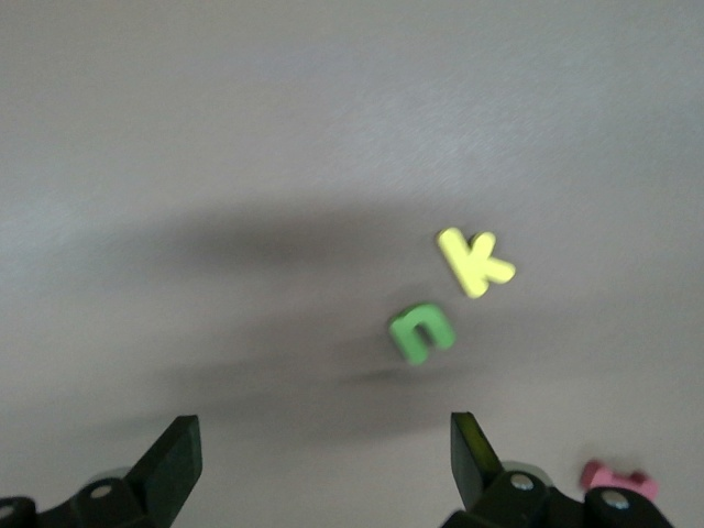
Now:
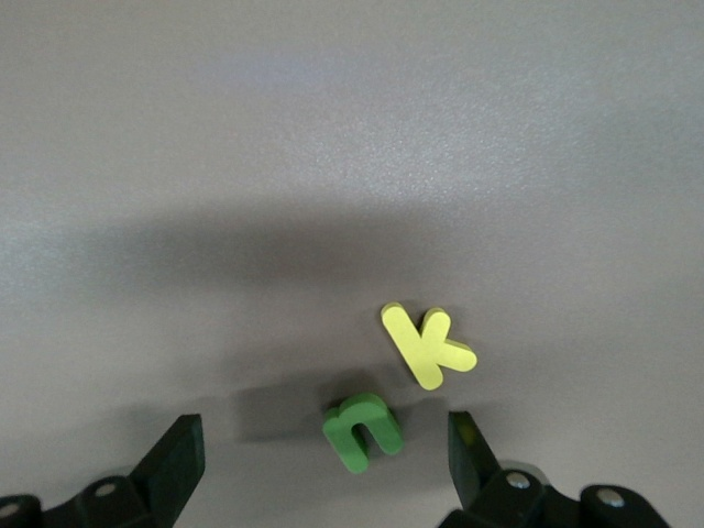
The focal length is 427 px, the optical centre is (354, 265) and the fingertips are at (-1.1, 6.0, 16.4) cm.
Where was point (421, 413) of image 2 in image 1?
[468, 317]
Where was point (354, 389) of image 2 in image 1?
[415, 298]
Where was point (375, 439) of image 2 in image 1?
[433, 334]
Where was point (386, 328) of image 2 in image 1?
[442, 248]
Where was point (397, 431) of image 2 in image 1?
[450, 329]
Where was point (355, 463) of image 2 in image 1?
[417, 355]
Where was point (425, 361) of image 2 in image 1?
[473, 274]
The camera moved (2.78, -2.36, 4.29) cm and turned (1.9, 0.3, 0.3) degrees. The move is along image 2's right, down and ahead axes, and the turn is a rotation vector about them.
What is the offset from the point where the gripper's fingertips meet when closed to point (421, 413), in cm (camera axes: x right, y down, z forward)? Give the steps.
In image 1: (468, 317)
Lens distortion: small
With the camera's turn undone = (468, 317) rotated by (-1.9, -0.3, -0.3) degrees = (466, 331)
Shift in y = 331 − 413 = -82 px
Pixels from centre = 331 − 265 = 66 px
Depth = (focal length × move down − pixels from centre × move ahead) / shift = (427 × (-2.36) − 66 × 4.29) / (-82) = (-1007.72 − 283.14) / (-82) = -1290.86 / (-82) = 15.7 cm
Right of the camera = (x − centre x) × depth / focal length = (421 − 354) × 15.7 / 427 = 2.5 cm
Down from the camera = (y − centre y) × depth / focal length = (413 − 265) × 15.7 / 427 = 5.4 cm
Offset = (right, down, depth) − fingertips = (2.5, 5.4, 15.7) − (-1.1, 6.0, 16.4) = (3.6, -0.6, -0.7) cm
Between the fingers? maybe
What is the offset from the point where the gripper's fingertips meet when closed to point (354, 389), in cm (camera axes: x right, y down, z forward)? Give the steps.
In image 1: (415, 298)
Lens distortion: small
With the camera's turn undone = (415, 298) rotated by (-1.9, -0.3, -0.3) degrees = (413, 312)
Shift in y = 312 − 389 = -77 px
Pixels from centre = 312 − 265 = 47 px
Depth = (focal length × move down − pixels from centre × move ahead) / shift = (427 × (-2.36) − 47 × 4.29) / (-77) = (-1007.72 − 201.63) / (-77) = -1209.35 / (-77) = 15.7 cm
Right of the camera = (x − centre x) × depth / focal length = (354 − 354) × 15.7 / 427 = 0.0 cm
Down from the camera = (y − centre y) × depth / focal length = (389 − 265) × 15.7 / 427 = 4.6 cm
Offset = (right, down, depth) − fingertips = (0.0, 4.6, 15.7) − (-1.1, 6.0, 16.4) = (1.1, -1.4, -0.7) cm
Between the fingers? maybe
